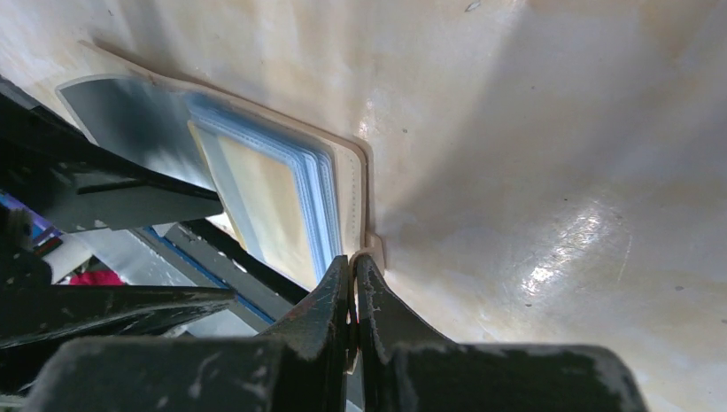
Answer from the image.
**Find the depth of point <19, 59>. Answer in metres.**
approx. 0.270 m

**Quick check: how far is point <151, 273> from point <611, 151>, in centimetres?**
approx. 56.7 cm

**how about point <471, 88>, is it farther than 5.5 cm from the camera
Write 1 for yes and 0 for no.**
1

